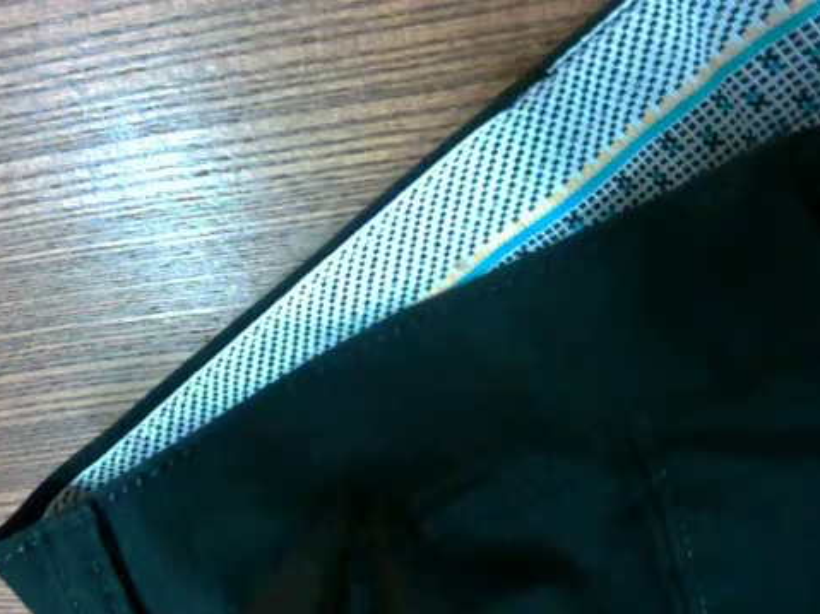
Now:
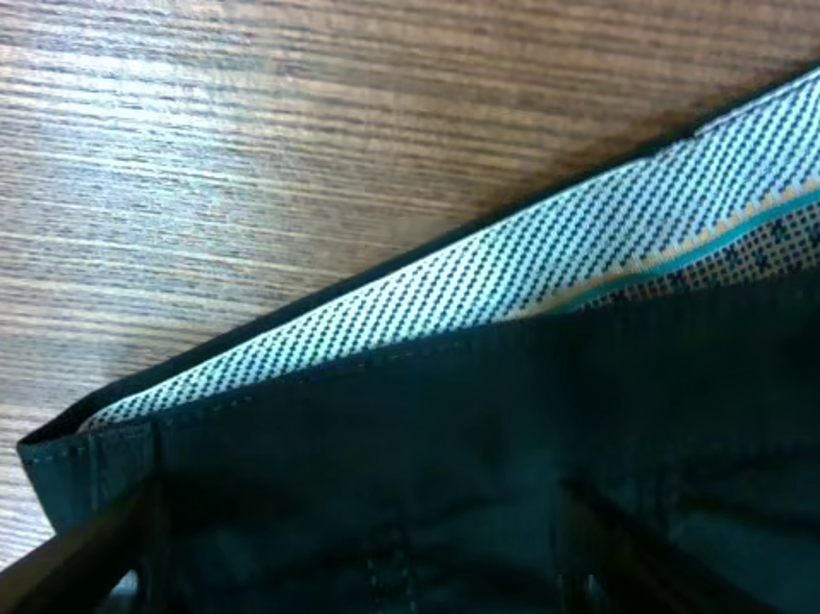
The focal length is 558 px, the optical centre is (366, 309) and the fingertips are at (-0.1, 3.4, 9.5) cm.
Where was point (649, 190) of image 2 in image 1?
[517, 140]
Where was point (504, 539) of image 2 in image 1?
[484, 521]
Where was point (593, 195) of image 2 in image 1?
[463, 161]
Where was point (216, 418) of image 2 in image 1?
[157, 480]
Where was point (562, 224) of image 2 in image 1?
[443, 197]
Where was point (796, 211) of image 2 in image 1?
[682, 118]
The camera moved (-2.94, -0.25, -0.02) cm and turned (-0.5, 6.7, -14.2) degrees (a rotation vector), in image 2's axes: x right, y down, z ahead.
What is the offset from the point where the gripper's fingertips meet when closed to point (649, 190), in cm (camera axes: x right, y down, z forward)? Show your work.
Match in image 1: (517, 140)
Lens distortion: small
Corrected for the turn = (517, 140) rotated by (0.5, -6.7, 14.2) degrees = (486, 173)
Disparity in x = 486 - 649 = -163 px
Pixels from centre = 486 - 366 = 120 px
Depth = (focal length * move right - pixels from centre * move ahead) / disparity = (558 * (-2.94) - 120 * (-0.02)) / (-163) = (-1640.52 - (-2.4)) / (-163) = -1638.12 / (-163) = 10.0 cm
Right of the camera = (x - centre x) * depth / focal length = (649 - 366) * 10.0 / 558 = 5.1 cm
Down from the camera = (y - centre y) * depth / focal length = (190 - 309) * 10.0 / 558 = -2.1 cm
Offset = (right, down, depth) - fingertips = (5.1, -2.1, 10.0) - (-0.1, 3.4, 9.5) = (5.2, -5.5, 0.5) cm
Is that point where the fingertips would close? no
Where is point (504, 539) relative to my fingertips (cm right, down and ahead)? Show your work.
Match in image 1: (484, 521)
Lens distortion: small
Corrected for the turn = (484, 521) rotated by (0.5, -6.7, 14.2) degrees = (364, 527)
Disparity in x = 364 - 504 = -140 px
Pixels from centre = 364 - 366 = -2 px
Depth = (focal length * move right - pixels from centre * move ahead) / disparity = (558 * (-2.94) - (-2) * (-0.02)) / (-140) = (-1640.52 - 0.04) / (-140) = -1640.56 / (-140) = 11.7 cm
Right of the camera = (x - centre x) * depth / focal length = (504 - 366) * 11.7 / 558 = 2.9 cm
Down from the camera = (y - centre y) * depth / focal length = (539 - 309) * 11.7 / 558 = 4.8 cm
Offset = (right, down, depth) - fingertips = (2.9, 4.8, 11.7) - (-0.1, 3.4, 9.5) = (3.0, 1.4, 2.2) cm
Is that point where the fingertips would close? no
